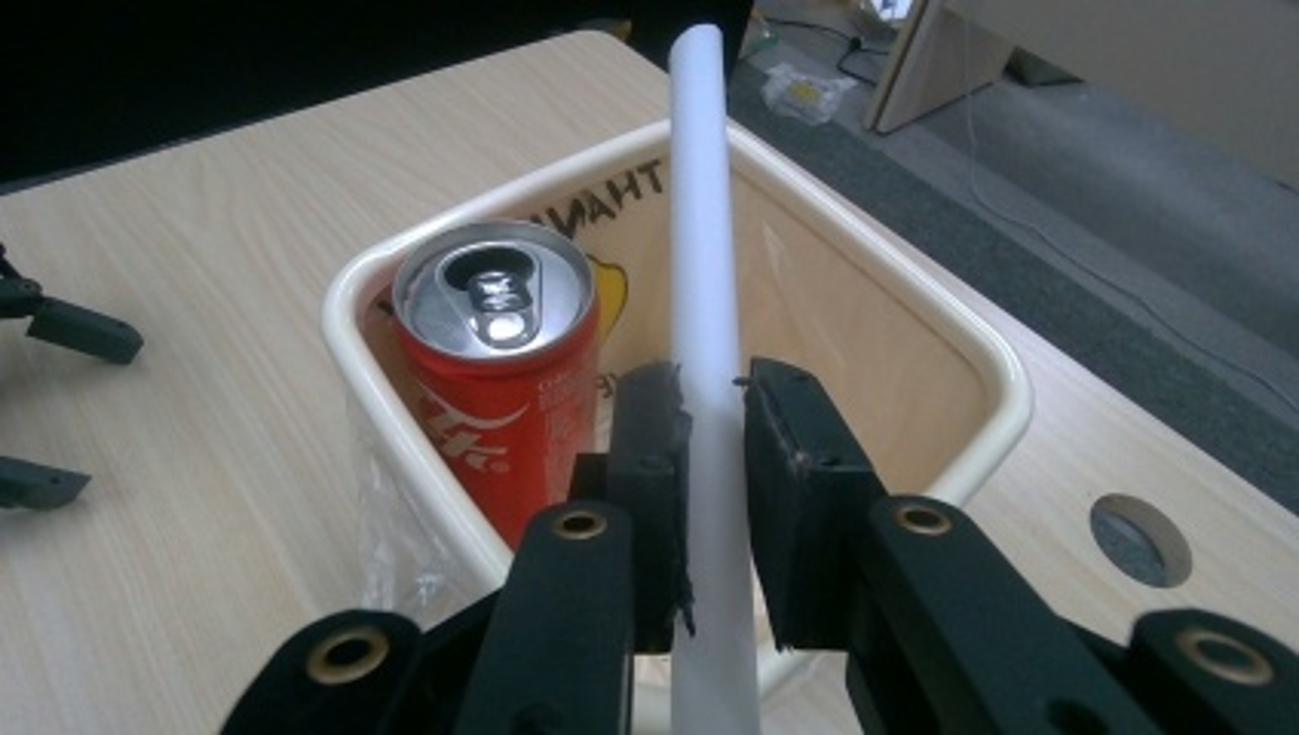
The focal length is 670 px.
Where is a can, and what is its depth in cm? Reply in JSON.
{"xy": [494, 286], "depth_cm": 18.3}
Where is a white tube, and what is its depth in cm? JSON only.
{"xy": [715, 656], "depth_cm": 8.5}
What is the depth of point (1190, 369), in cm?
132.3
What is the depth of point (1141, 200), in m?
1.65
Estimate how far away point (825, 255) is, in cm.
23.1
